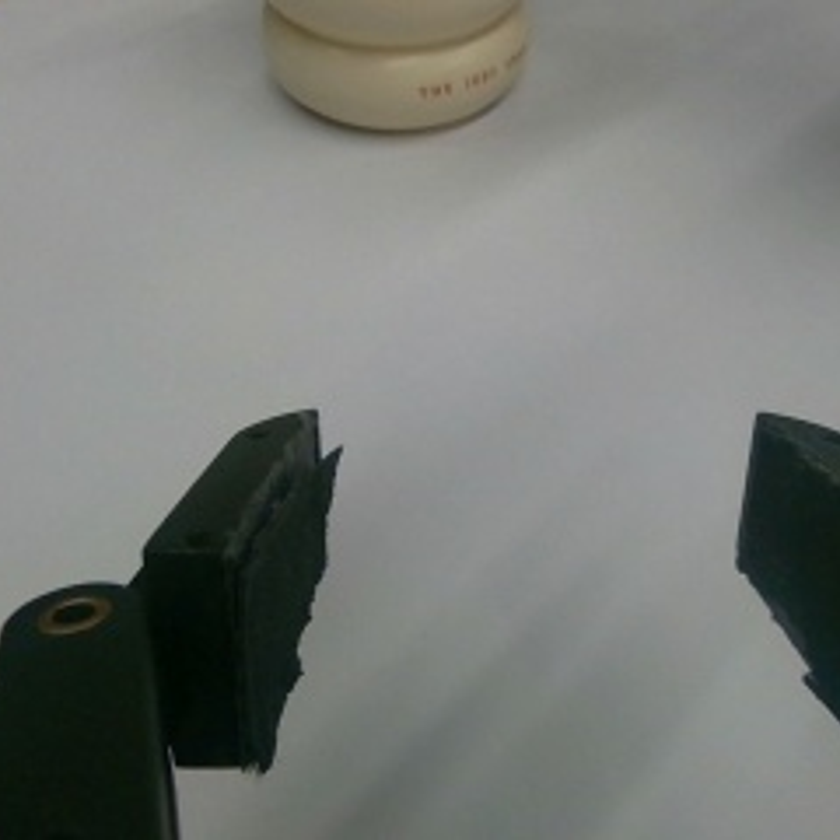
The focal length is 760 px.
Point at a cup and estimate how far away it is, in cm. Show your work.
Pixel: (404, 61)
Edges: (267, 66), (523, 66)
Apparent size = 523 - 267 = 256 px
Actual size ~ 9.5 cm
Depth = focal length * actual size / apparent size = 760 * 9.5 / 256 = 28.2 cm
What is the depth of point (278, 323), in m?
0.232
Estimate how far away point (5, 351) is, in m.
0.223
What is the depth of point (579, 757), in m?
0.165
